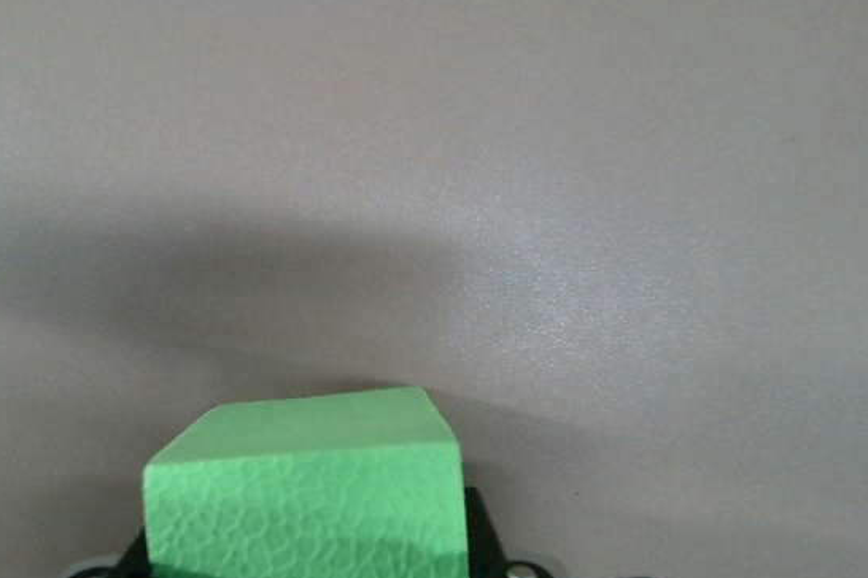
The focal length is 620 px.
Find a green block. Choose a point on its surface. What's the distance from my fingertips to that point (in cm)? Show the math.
Where the fingertips would meet: pixel (325, 510), depth ≈ 16.4 cm
Green block: pixel (307, 542), depth ≈ 11.2 cm
Ahead = object depth - fingertip depth = 11.2 - 16.4 = -5.2 cm
Right of the fingertips ≈ 0.0 cm
Down from the fingertips ≈ -1.3 cm
Total distance = √(ahead² + right² + down²) = √((-5.2)² + 0.0² + (-1.3)²) = 5.4 cm
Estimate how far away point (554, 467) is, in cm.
17.1
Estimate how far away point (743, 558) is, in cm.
17.0
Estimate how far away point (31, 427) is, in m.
0.17
